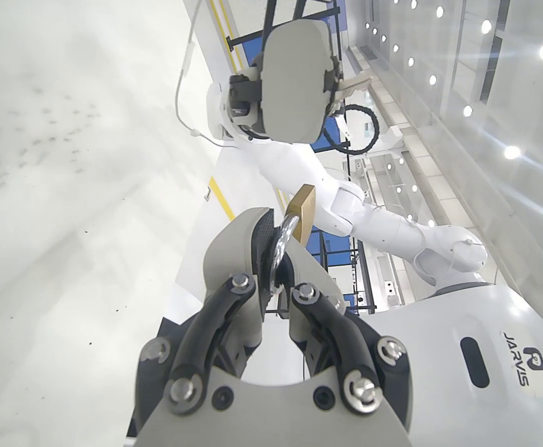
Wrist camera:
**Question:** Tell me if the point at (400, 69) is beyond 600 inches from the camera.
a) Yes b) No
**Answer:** b

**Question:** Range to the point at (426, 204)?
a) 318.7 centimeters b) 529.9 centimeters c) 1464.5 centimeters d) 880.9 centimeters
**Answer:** b

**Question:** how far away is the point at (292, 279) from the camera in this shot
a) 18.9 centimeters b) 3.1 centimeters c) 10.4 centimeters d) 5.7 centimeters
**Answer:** c

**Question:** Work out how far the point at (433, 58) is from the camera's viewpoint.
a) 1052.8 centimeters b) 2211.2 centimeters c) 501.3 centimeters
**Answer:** c

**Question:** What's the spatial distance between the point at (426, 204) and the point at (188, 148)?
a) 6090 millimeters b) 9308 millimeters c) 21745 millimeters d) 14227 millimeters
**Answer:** a

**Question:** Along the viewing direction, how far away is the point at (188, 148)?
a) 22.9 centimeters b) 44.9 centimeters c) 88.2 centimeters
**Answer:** b

